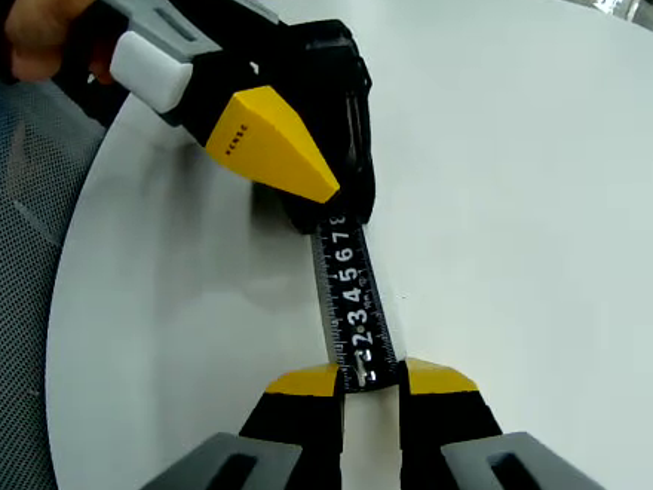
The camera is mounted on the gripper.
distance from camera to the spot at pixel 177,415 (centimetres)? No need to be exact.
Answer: 13 cm.
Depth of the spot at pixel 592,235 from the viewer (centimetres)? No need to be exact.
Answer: 14 cm.
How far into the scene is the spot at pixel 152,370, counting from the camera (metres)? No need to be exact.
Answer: 0.14 m.
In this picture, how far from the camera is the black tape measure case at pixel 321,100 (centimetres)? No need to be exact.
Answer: 11 cm.
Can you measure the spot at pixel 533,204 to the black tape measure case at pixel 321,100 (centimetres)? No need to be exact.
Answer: 13 cm.
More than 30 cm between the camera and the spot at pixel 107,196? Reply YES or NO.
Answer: NO.
